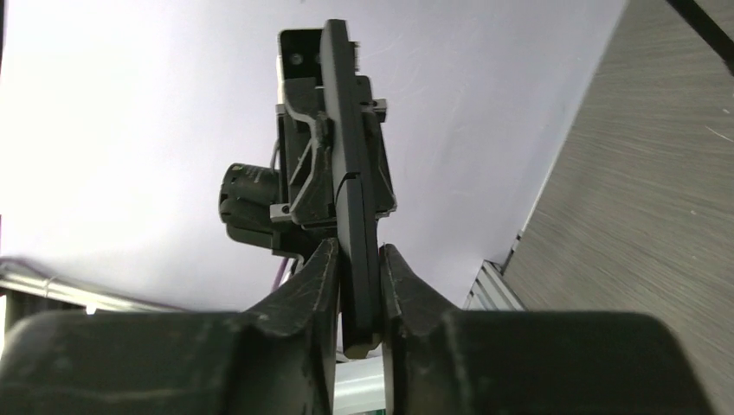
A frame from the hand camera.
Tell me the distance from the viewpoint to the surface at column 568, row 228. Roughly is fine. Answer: about 0.53 meters
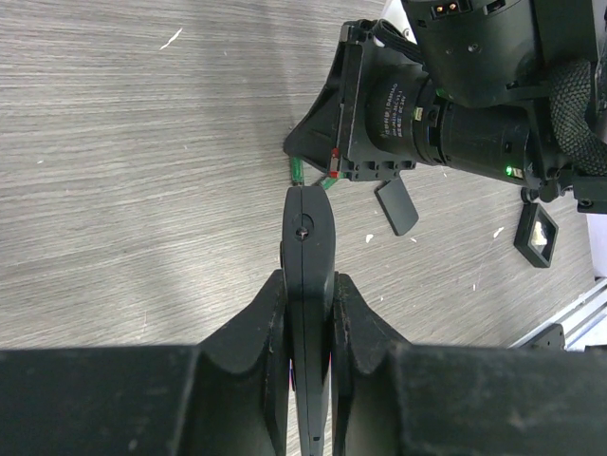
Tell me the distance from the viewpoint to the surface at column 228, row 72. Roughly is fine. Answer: about 0.33 meters
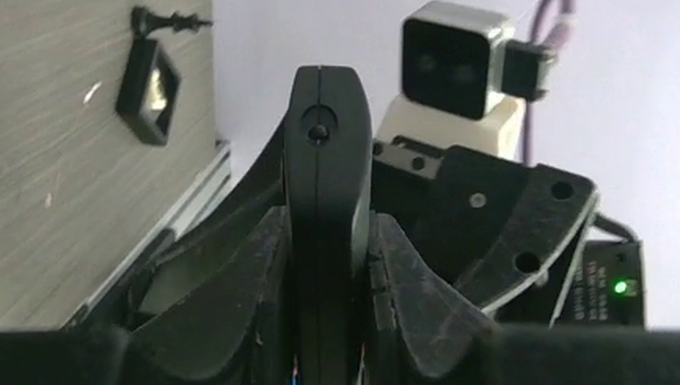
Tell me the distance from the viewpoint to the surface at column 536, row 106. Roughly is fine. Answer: about 0.78 meters
